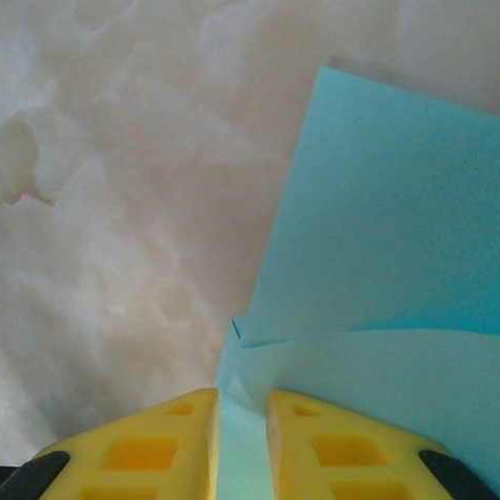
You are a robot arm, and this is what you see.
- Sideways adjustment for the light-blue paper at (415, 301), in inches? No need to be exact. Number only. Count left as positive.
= -1
